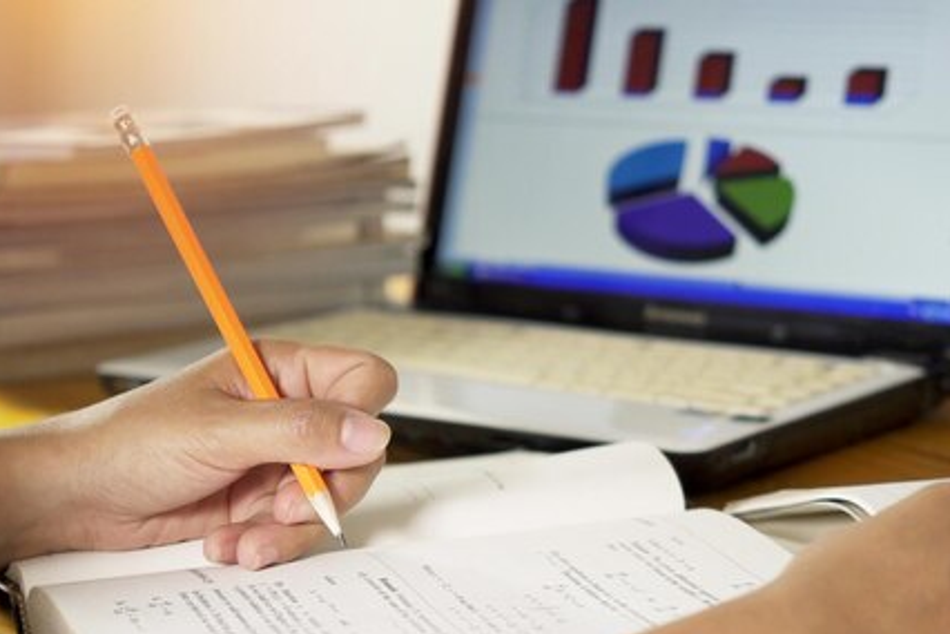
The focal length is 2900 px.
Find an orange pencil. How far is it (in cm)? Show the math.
Pixel: (215, 300)
Opposite edges: (117, 108), (344, 545)
Span in pixels = √((344 - 117)² + (545 - 108)²) = 492 px
Actual span ≈ 16.0 cm
Depth = focal length × actual span / span in pixels = 2900 × 16.0 / 492 = 94.3 cm
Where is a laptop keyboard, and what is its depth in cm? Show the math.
Pixel: (589, 360)
Opposite edges: (268, 333), (870, 378)
Span in pixels = √((870 - 268)² + (378 - 333)²) = 604 px
Actual span ≈ 24.3 cm
Depth = focal length × actual span / span in pixels = 2900 × 24.3 / 604 = 116.7 cm
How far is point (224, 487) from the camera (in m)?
0.95
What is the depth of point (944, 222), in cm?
116.1
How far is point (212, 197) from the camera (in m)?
1.31
